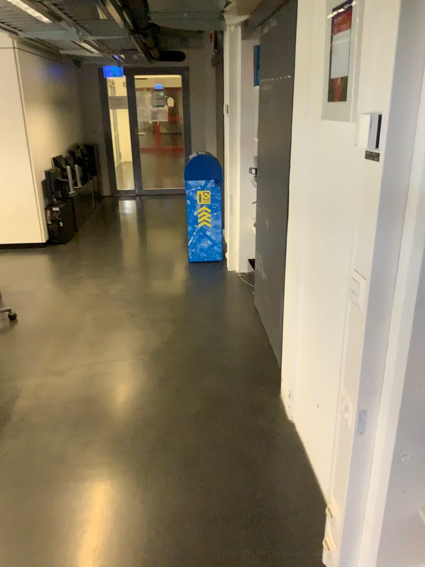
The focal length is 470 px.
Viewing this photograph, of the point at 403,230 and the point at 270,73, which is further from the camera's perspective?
the point at 270,73

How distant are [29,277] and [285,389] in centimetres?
294

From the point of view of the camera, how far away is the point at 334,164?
5.37ft

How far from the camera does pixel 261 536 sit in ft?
5.88

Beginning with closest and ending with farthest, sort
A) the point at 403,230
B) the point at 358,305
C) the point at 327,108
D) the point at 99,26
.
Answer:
1. the point at 403,230
2. the point at 358,305
3. the point at 327,108
4. the point at 99,26

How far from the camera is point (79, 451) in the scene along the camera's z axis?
2240mm

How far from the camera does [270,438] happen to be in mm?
2303

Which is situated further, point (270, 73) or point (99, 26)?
point (99, 26)

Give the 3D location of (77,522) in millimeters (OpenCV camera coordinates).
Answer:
(-530, 970, 1859)

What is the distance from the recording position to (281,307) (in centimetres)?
269

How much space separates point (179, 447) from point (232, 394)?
0.51 meters

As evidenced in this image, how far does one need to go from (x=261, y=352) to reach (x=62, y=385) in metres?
1.27

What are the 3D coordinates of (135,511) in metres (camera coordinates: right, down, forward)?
(-0.31, 0.95, 1.91)

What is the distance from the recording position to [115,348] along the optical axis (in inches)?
126

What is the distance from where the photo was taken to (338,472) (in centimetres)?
143

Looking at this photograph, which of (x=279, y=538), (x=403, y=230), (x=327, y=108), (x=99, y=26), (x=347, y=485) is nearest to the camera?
(x=403, y=230)

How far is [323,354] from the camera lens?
1858 millimetres

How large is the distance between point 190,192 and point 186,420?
269 centimetres

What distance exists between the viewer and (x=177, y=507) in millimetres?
1930

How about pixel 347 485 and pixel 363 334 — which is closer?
pixel 363 334

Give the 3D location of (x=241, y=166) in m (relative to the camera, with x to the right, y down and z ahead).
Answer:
(0.27, -1.03, 4.35)

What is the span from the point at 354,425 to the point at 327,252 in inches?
25.6

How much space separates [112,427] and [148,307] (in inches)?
58.2
